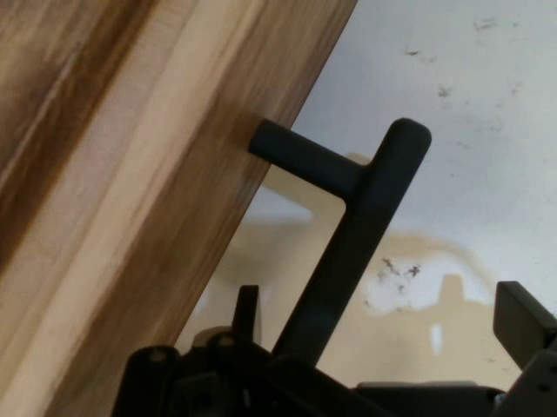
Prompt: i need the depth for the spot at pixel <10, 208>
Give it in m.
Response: 0.126 meters

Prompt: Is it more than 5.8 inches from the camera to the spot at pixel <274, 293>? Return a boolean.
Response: True

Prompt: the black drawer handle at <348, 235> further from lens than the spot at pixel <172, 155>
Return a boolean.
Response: True

